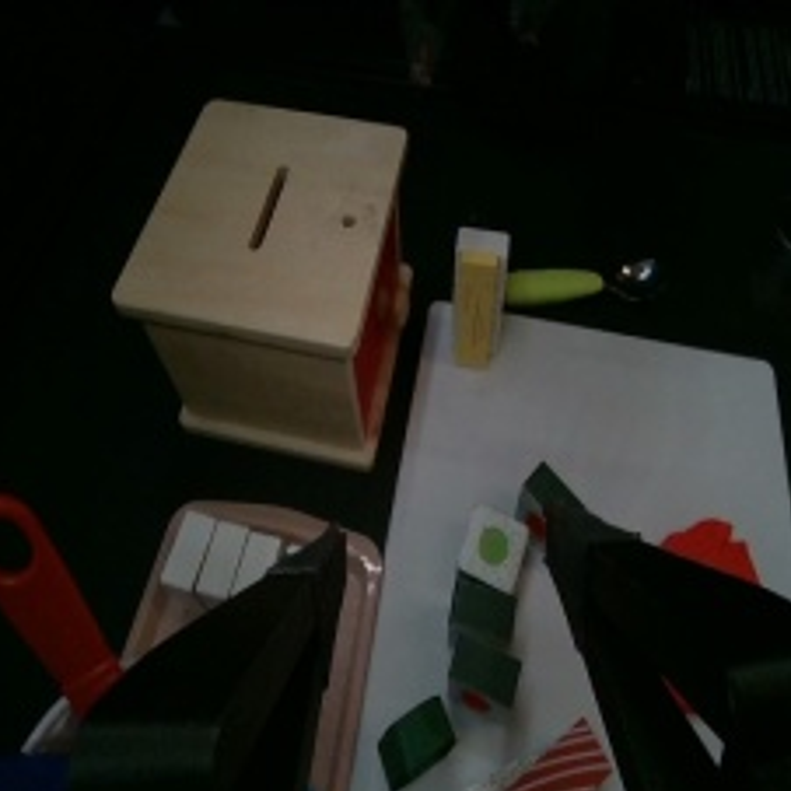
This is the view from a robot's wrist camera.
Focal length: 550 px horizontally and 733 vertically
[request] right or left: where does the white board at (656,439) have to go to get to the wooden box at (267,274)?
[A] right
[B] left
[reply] B
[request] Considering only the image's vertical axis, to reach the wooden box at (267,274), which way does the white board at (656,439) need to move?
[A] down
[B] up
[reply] B
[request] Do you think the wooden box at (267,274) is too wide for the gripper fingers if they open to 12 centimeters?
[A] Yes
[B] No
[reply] A
